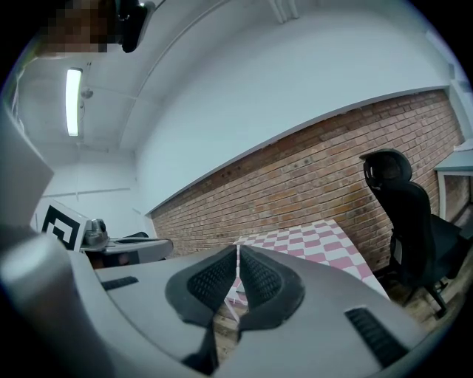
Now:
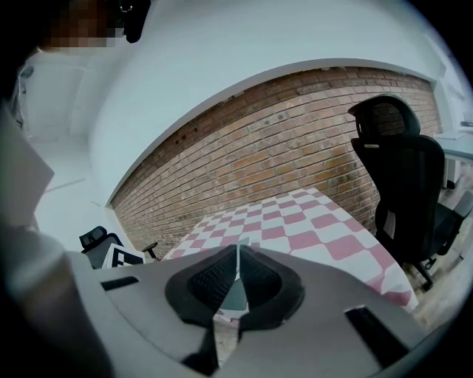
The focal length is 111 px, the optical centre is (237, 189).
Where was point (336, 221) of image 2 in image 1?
[341, 246]
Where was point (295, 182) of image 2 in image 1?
[317, 214]
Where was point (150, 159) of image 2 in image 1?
[198, 186]
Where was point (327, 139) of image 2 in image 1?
[345, 177]
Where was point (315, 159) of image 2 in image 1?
[334, 195]
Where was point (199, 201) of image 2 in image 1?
[236, 224]
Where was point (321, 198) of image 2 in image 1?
[336, 229]
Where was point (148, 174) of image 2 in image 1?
[194, 196]
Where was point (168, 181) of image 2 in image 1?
[211, 204]
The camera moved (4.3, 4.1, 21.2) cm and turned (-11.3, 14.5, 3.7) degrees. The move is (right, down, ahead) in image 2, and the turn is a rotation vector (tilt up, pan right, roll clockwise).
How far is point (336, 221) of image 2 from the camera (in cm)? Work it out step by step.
Same point in image 1: (341, 246)
Lens distortion: too large to triangulate
Depth by eye ~ 28.0 cm
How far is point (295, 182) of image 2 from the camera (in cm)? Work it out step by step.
Same point in image 1: (317, 214)
Lens distortion: too large to triangulate
Depth by eye ~ 64.1 cm
